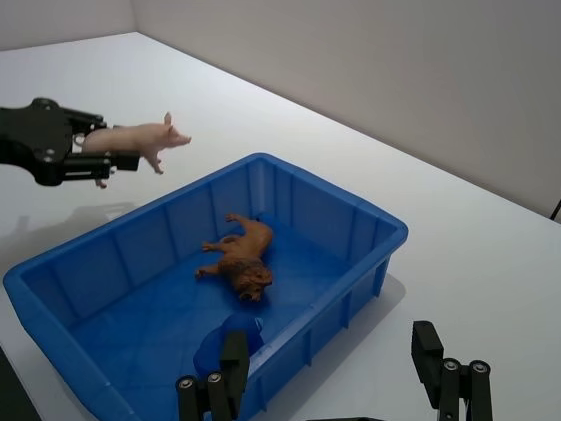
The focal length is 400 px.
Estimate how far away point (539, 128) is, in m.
0.441
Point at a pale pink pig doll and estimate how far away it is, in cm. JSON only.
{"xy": [150, 138], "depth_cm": 36.2}
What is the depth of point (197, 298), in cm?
33.6
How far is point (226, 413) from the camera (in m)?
0.135
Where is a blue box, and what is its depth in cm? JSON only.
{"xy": [112, 303], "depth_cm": 32.2}
